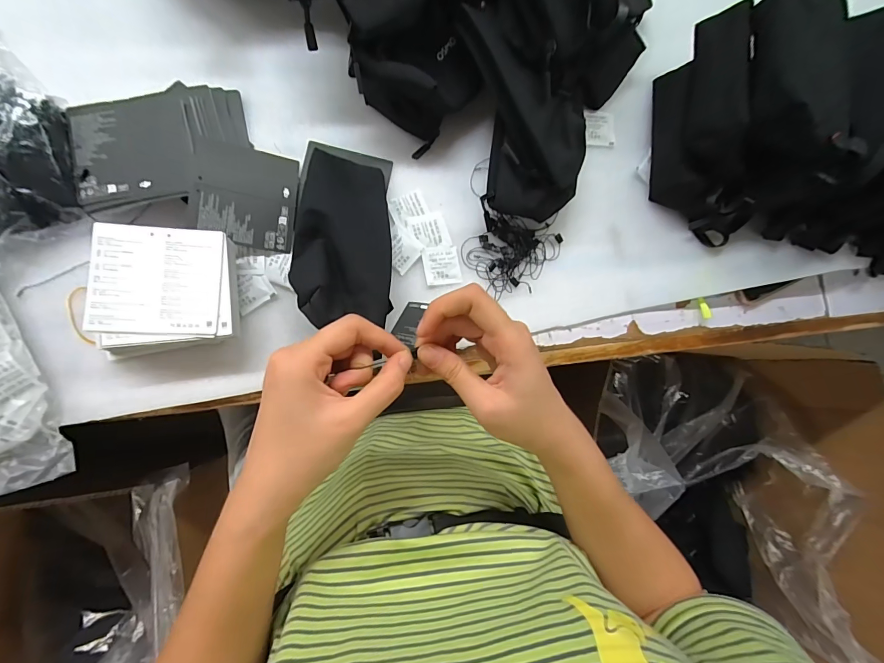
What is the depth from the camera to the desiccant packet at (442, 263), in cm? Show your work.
Opposite edges: (439, 245), (446, 285)
True size across the view ≈ 4.4 cm
Size in pixels = √((446 - 439)² + (285 - 245)²) = 41 px
Focal length ≈ 380 px
Distance = focal length × true size / size in pixels = 380 × 4.4 / 41 = 40.8 cm
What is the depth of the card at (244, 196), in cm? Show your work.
Opposite edges: (247, 147), (247, 248)
True size across the view ≈ 9.9 cm
Size in pixels = 248 - 147 = 101 px
Distance = focal length × true size / size in pixels = 380 × 9.9 / 101 = 37.2 cm
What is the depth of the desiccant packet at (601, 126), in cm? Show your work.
Opposite edges: (599, 110), (599, 147)
True size across the view ≈ 4.4 cm
Size in pixels = 147 - 110 = 37 px
Distance = focal length × true size / size in pixels = 380 × 4.4 / 37 = 45.2 cm
